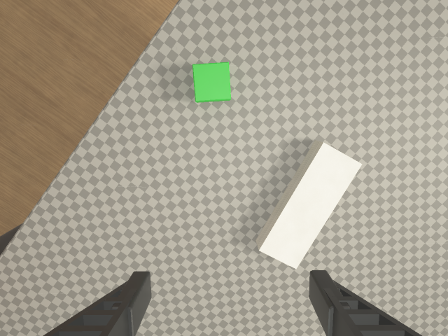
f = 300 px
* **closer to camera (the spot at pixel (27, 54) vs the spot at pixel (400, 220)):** The spot at pixel (400, 220)
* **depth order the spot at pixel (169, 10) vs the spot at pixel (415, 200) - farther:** The spot at pixel (169, 10)
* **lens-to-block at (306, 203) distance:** 354 millimeters
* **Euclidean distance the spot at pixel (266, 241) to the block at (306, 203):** 67 millimeters
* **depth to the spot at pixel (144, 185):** 373 millimeters
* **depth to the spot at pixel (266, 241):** 361 millimeters
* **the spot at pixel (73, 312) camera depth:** 404 millimeters
